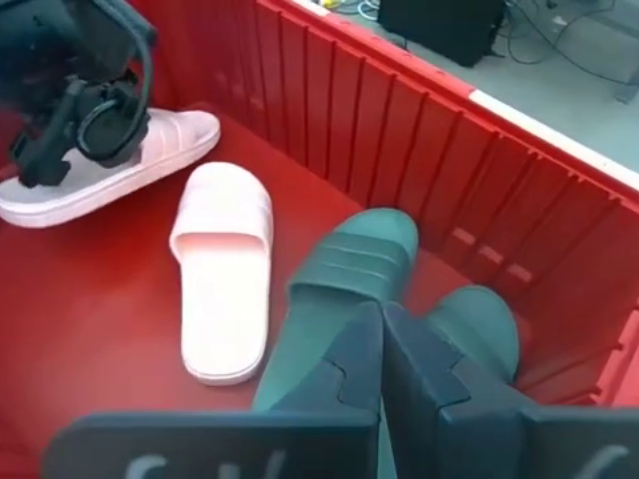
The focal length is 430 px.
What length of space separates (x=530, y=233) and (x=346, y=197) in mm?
224

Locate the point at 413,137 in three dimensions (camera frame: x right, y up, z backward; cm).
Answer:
(8.4, 9.0, -37.9)

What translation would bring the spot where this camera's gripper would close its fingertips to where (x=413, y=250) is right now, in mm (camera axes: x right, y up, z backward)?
(79, 8, -324)

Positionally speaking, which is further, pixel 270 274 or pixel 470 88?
pixel 270 274

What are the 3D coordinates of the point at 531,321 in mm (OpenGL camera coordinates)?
(209, -81, -412)

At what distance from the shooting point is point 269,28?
1.352 feet

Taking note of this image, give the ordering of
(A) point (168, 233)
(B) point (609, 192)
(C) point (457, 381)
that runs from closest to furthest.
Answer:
(C) point (457, 381), (B) point (609, 192), (A) point (168, 233)

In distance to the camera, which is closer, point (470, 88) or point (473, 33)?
point (470, 88)

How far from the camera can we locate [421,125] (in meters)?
0.36

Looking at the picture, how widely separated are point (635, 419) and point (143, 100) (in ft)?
1.29

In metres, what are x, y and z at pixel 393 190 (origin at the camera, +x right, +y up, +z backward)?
(0.078, 0.051, -0.450)

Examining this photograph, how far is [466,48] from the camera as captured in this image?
7.275 feet

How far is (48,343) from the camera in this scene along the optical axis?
0.43m

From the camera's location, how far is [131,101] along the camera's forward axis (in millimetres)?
366

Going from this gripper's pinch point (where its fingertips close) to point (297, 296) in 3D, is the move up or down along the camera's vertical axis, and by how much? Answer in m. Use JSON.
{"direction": "down", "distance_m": 0.035}

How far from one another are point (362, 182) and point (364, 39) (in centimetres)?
16.2

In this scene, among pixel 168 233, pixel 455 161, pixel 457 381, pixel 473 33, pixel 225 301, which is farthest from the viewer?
pixel 473 33

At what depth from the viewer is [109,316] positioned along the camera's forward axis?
44.3cm

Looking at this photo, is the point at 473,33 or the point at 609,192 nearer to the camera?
the point at 609,192

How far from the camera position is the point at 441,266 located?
1.552 ft

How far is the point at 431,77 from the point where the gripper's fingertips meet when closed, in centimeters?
27.5

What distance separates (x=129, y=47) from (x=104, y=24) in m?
0.03

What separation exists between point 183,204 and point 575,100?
2.30 m

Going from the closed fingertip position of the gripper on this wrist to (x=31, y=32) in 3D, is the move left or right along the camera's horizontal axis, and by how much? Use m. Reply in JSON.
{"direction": "left", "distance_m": 0.195}

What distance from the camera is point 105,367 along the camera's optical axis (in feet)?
1.37

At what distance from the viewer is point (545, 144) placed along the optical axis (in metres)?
0.30

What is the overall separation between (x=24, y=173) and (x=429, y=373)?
444 mm
